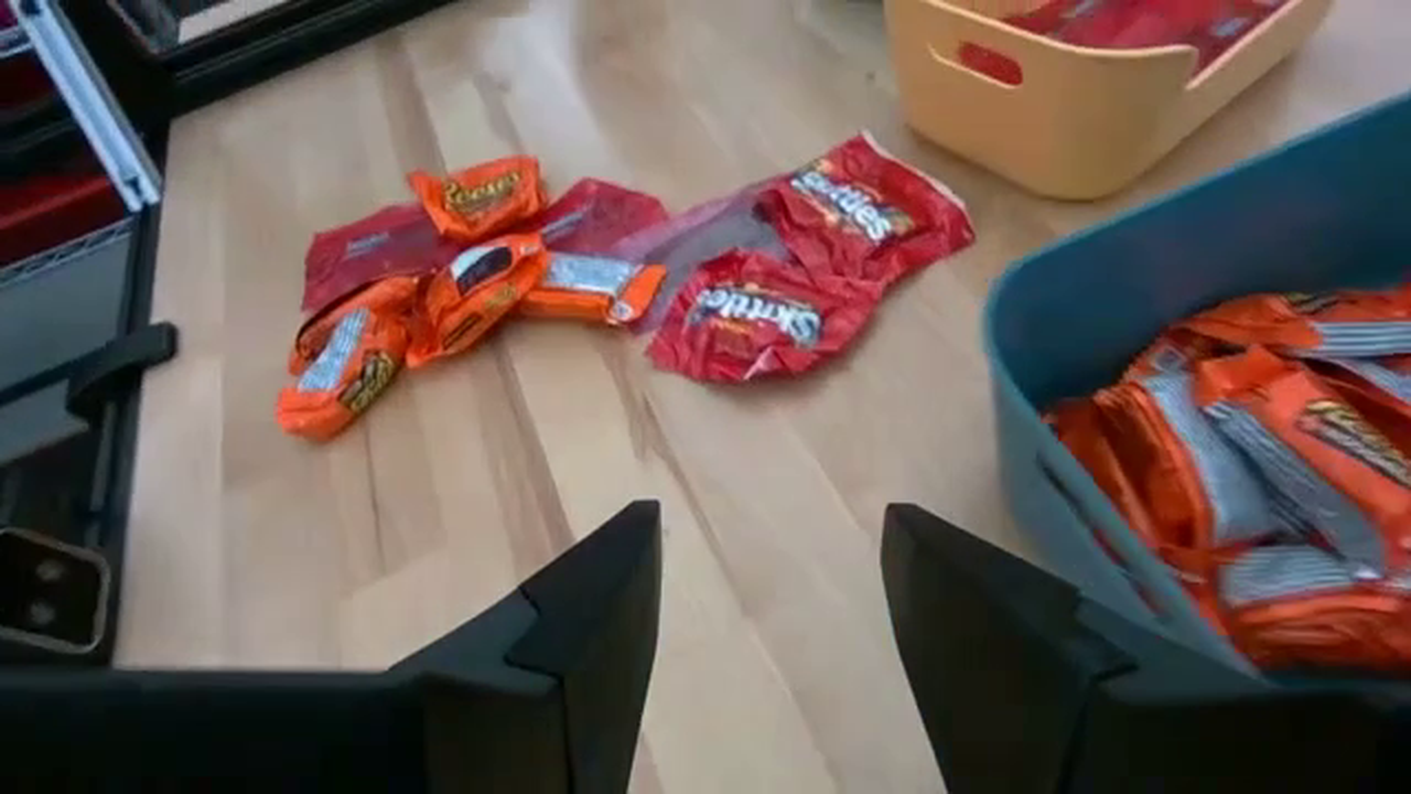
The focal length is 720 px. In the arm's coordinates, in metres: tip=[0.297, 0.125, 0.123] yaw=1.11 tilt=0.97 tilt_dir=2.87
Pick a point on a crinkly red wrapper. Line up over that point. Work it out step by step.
Crinkly red wrapper: pixel (761, 318)
Going straight down, the gripper lands at: (860, 700)
Gap right in the picture ≈ -0.022 m
Gap up in the picture ≈ 0.145 m
Picture right, in the arm's axes = (cos(yaw), sin(yaw)) = (cos(1.11), sin(1.11)) = (0.445, 0.896)
Picture up, in the arm's axes = (-sin(yaw), cos(yaw)) = (-0.896, 0.445)
Move = gap right × picture right + gap up × picture up = -0.022 × (0.445, 0.896) + 0.145 × (-0.896, 0.445) = (-0.140, 0.045) m
New position = tip + move = (0.297, 0.125) + (-0.140, 0.045) = (0.157, 0.170) m
Distance to move = √((-0.140)² + 0.045²) = 0.147 m
Lined up already (within 0.02 m)? 0.147 ≥ 0.02, so no
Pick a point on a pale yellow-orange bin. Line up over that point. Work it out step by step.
Pale yellow-orange bin: pixel (1070, 131)
Going straight down, the gripper lands at: (860, 700)
Gap right in the picture ≈ 0.107 m
Gap up in the picture ≈ 0.196 m
Picture right, in the arm's axes = (cos(yaw), sin(yaw)) = (cos(1.11), sin(1.11)) = (0.445, 0.896)
Picture up, in the arm's axes = (-sin(yaw), cos(yaw)) = (-0.896, 0.445)
Move = gap right × picture right + gap up × picture up = 0.107 × (0.445, 0.896) + 0.196 × (-0.896, 0.445) = (-0.128, 0.183) m
New position = tip + move = (0.297, 0.125) + (-0.128, 0.183) = (0.169, 0.308) m
Distance to move = √((-0.128)² + 0.183²) = 0.223 m
Lined up already (within 0.02 m)? 0.223 ≥ 0.02, so no
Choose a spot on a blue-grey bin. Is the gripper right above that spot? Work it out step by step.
Blue-grey bin: pixel (1290, 223)
Going straight down, the gripper lands at: (860, 700)
Gap right in the picture ≈ 0.154 m
Gap up in the picture ≈ 0.127 m
Picture right, in the arm's axes = (cos(yaw), sin(yaw)) = (cos(1.11), sin(1.11)) = (0.445, 0.896)
Picture up, in the arm's axes = (-sin(yaw), cos(yaw)) = (-0.896, 0.445)
Move = gap right × picture right + gap up × picture up = 0.154 × (0.445, 0.896) + 0.127 × (-0.896, 0.445) = (-0.045, 0.194) m
New position = tip + move = (0.297, 0.125) + (-0.045, 0.194) = (0.252, 0.319) m
Distance to move = √((-0.045)² + 0.194²) = 0.199 m
Lined up (within 0.02 m)? 0.199 ≥ 0.02, so no
